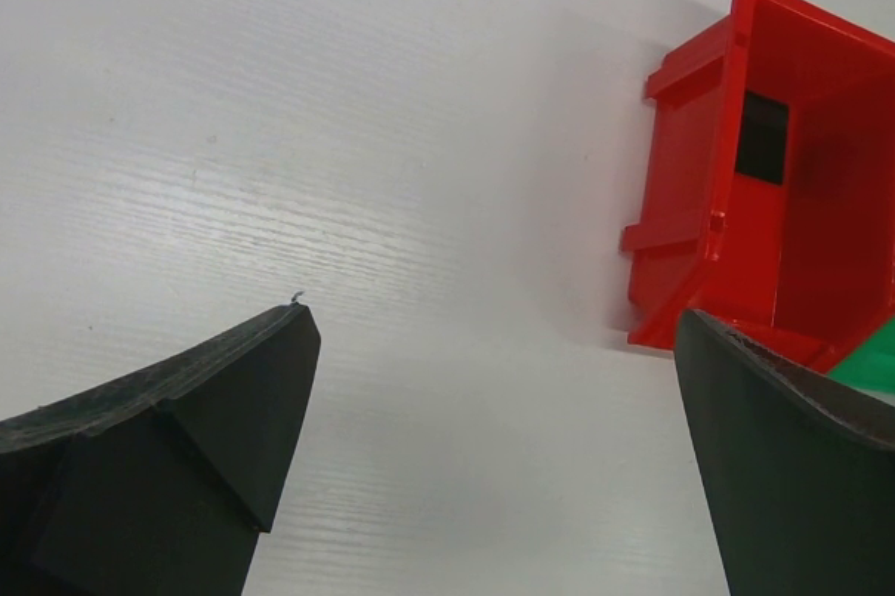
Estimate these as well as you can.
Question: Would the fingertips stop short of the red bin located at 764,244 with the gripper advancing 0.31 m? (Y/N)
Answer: N

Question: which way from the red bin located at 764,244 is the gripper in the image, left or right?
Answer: Left

